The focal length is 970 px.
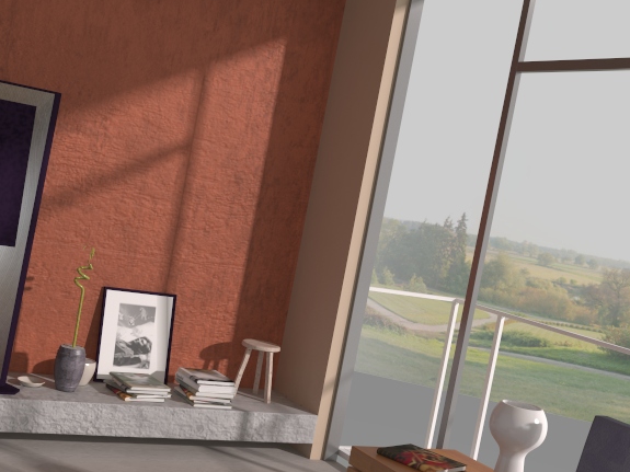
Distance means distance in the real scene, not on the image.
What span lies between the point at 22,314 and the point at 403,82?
102 inches

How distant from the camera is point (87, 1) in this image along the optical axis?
5.41m

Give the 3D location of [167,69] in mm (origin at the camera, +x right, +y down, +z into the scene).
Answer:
(-871, -980, 5691)

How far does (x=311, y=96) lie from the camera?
20.4 feet

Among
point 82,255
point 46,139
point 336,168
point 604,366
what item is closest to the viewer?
point 46,139

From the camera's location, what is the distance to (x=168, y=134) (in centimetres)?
575

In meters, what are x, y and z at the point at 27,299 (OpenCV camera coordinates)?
(-1.63, 0.36, 5.45)

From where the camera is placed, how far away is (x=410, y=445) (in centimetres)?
419

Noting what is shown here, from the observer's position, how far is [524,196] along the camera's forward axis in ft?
72.9

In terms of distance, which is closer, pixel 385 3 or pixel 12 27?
pixel 12 27

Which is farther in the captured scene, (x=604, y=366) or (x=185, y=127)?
(x=604, y=366)

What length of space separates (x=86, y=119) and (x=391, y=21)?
1.87 m

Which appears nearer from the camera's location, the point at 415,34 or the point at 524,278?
the point at 415,34

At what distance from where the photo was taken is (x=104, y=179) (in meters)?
5.59

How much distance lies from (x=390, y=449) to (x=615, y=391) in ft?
63.1

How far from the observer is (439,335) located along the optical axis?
2256 centimetres

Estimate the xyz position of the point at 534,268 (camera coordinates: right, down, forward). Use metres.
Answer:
(4.96, 0.75, 22.22)

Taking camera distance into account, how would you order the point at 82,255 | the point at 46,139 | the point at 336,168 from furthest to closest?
the point at 336,168 → the point at 82,255 → the point at 46,139

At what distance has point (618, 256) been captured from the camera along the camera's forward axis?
863 inches

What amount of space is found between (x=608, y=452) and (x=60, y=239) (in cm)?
327

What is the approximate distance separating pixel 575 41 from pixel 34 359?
18.8 m

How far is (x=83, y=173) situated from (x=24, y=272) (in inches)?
30.7

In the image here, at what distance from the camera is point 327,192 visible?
20.0ft
